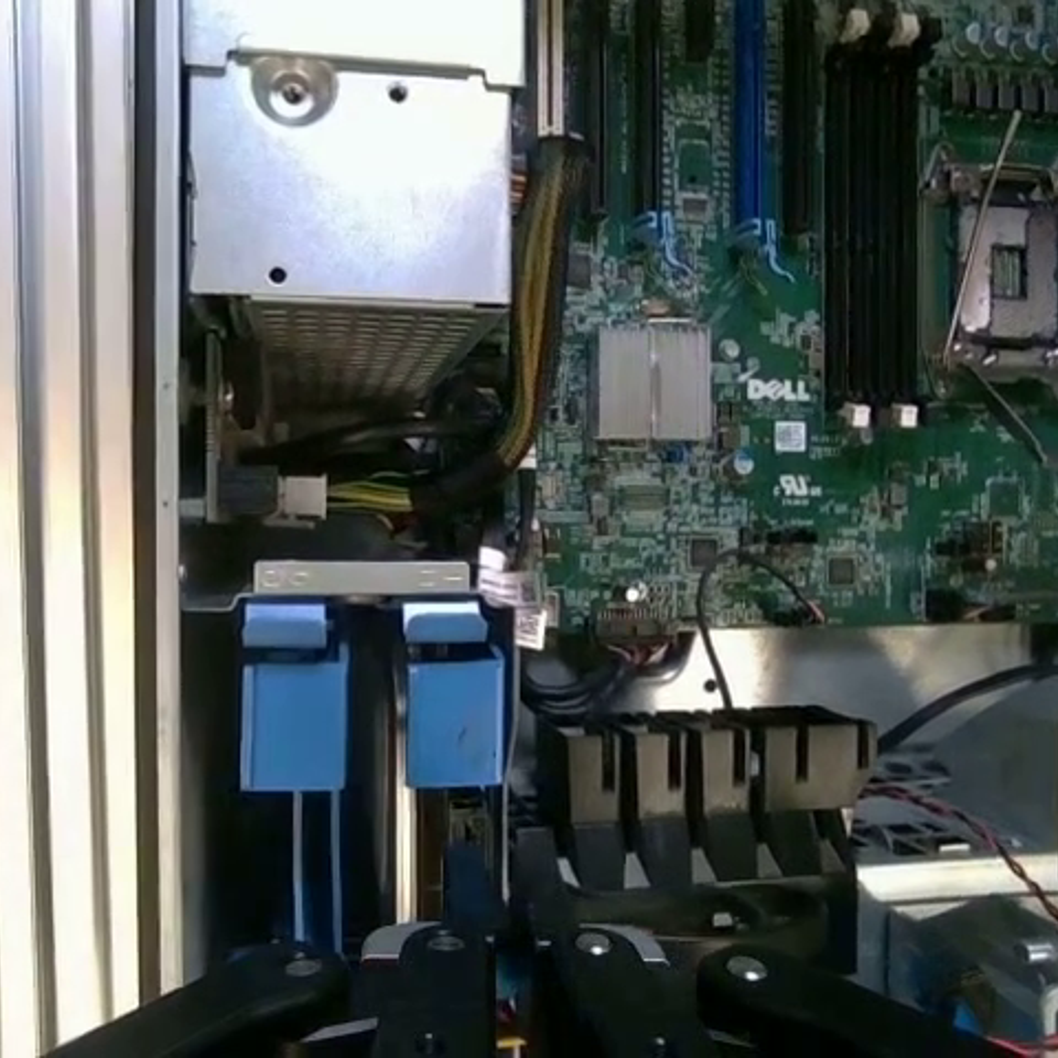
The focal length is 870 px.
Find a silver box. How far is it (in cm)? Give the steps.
Pixel: (347, 120)
Edge pixels: (192, 203), (508, 203)
Size in the image = 508 − 192 = 316 px
True size ≈ 6.0 cm
Depth = focal length × true size / size in the image = 870 × 6.0 / 316 = 16.5 cm
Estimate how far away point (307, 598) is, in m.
0.18
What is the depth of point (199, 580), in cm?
18.1
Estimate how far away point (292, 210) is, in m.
0.16
